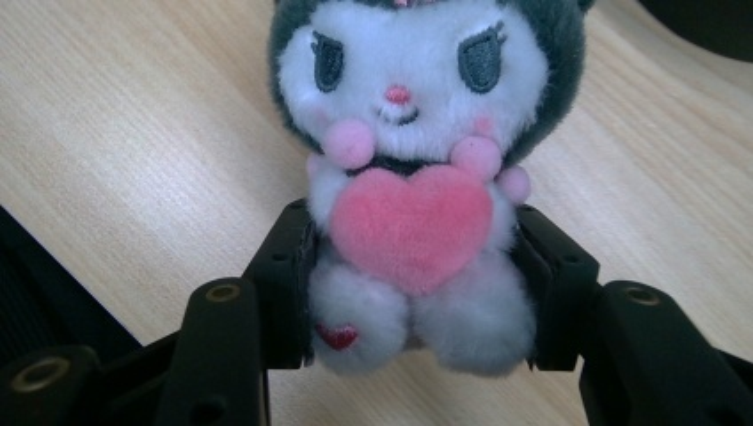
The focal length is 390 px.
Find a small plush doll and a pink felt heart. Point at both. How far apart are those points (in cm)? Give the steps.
Small plush doll: pixel (425, 86), depth ≈ 6.8 cm
Pink felt heart: pixel (411, 224), depth ≈ 6.3 cm
Gap in the image plane ≈ 2.4 cm
Depth gap = 6.8 - 6.3 = 0.5 cm
Total distance = sqrt(gap in the image plane^2 + depth gap^2) = sqrt(2.4^2 + 0.5^2) = 2.5 cm
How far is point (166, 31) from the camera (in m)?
0.146
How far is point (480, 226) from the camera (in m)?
0.065
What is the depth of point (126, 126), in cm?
14.5
